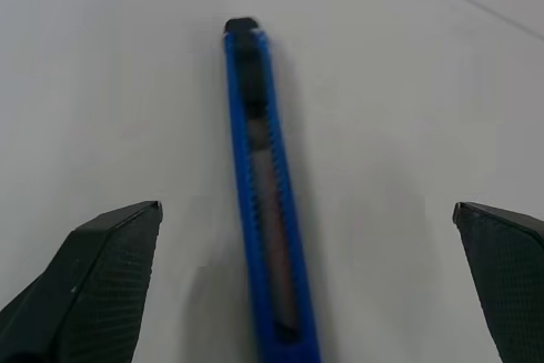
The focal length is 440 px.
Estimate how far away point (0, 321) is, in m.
0.060
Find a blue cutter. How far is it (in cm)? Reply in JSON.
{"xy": [284, 321], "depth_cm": 10.8}
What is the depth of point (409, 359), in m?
0.105
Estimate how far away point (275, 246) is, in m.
0.117
